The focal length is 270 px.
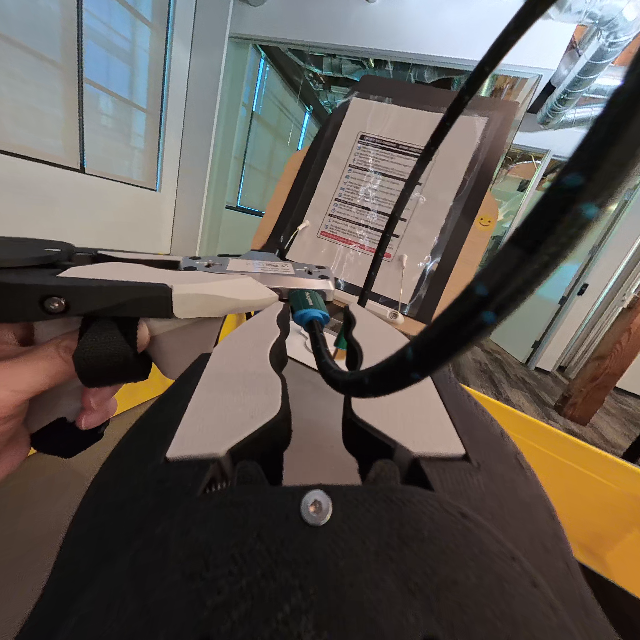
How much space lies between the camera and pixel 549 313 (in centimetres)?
345.8

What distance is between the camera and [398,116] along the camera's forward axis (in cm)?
40.9

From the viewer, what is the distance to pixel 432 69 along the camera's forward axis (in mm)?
2810

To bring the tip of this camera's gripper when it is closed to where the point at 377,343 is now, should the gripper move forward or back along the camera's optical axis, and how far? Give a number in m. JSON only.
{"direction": "back", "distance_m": 0.047}

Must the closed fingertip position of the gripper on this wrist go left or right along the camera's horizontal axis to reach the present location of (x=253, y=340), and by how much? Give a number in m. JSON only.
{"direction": "left", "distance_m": 0.023}

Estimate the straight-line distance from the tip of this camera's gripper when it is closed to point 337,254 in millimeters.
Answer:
289

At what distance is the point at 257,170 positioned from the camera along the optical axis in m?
4.423

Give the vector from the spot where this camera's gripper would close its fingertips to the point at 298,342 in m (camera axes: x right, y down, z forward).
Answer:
(-0.041, 0.051, 0.375)

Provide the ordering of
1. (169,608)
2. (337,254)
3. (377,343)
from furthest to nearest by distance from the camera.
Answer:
(337,254), (377,343), (169,608)

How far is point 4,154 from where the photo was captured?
1.887 m

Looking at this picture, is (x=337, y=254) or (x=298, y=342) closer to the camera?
(x=337, y=254)

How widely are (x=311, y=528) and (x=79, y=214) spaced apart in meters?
3.335

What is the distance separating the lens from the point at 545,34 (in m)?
1.905

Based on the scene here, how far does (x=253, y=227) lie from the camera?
4688mm

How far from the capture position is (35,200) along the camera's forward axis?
2116mm

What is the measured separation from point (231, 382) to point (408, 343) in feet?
0.184

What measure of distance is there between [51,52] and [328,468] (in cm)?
332.4

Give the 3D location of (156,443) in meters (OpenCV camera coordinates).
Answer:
(-0.040, 0.030, 0.065)

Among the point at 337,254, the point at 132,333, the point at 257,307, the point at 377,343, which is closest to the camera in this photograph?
the point at 377,343

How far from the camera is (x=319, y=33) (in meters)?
2.403

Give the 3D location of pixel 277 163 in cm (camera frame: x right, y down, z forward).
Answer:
(-76.6, -280.6, 480.5)

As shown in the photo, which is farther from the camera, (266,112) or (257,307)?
(266,112)

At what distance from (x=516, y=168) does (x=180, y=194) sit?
14.856 feet

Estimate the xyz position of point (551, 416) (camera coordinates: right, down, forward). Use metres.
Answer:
(1.997, 0.832, 2.316)

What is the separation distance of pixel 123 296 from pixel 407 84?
0.549 m

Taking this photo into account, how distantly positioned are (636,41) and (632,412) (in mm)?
3782
